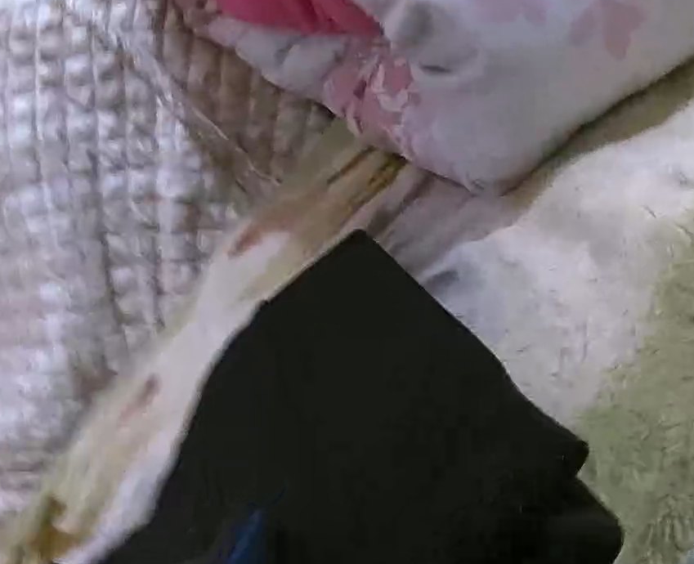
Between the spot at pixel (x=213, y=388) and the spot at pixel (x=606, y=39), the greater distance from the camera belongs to the spot at pixel (x=213, y=388).
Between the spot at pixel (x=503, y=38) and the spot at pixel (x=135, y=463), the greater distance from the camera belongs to the spot at pixel (x=135, y=463).
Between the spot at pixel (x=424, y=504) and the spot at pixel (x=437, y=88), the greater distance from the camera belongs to the spot at pixel (x=437, y=88).
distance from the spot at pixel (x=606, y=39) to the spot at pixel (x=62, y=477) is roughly 22.7 in
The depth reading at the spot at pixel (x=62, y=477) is 17.8 in.
